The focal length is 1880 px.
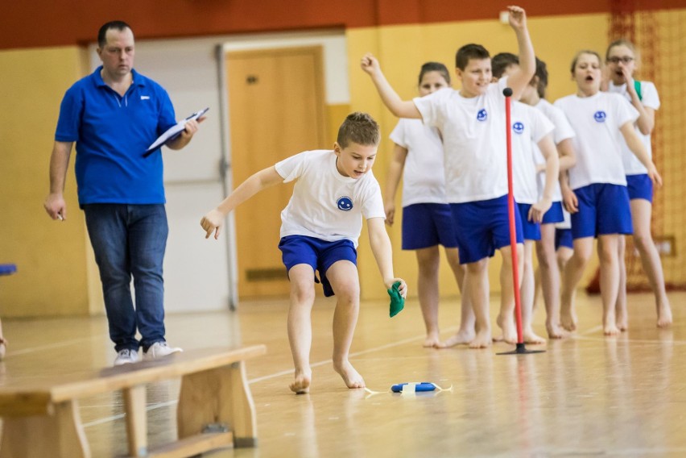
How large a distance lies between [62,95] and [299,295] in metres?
12.2

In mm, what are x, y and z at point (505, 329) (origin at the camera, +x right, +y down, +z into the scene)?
(861, 532, 9963)

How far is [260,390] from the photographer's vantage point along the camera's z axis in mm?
7610

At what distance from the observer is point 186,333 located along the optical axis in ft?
45.7

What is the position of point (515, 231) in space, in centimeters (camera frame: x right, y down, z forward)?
(90, 1, 976)

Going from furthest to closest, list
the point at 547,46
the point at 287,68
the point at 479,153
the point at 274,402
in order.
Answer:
1. the point at 287,68
2. the point at 547,46
3. the point at 479,153
4. the point at 274,402

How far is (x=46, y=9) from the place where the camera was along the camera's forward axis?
1930 cm

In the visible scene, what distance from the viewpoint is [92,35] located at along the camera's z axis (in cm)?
1907

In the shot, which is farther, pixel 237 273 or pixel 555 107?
pixel 237 273

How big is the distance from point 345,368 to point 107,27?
9.00 feet

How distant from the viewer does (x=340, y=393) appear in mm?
7237

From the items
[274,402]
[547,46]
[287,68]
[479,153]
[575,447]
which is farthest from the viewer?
[287,68]

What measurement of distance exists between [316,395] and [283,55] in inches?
577

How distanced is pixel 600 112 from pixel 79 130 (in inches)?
127

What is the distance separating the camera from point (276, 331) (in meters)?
13.4

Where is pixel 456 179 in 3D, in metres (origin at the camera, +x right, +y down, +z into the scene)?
(0.60, -0.26, 9.93)

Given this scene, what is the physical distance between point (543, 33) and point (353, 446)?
44.1 ft

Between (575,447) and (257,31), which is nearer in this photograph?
(575,447)

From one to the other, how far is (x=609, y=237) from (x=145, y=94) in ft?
9.64

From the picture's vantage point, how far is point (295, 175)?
24.3ft

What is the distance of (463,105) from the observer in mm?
9949

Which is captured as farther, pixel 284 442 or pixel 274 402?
pixel 274 402

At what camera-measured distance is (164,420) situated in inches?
255
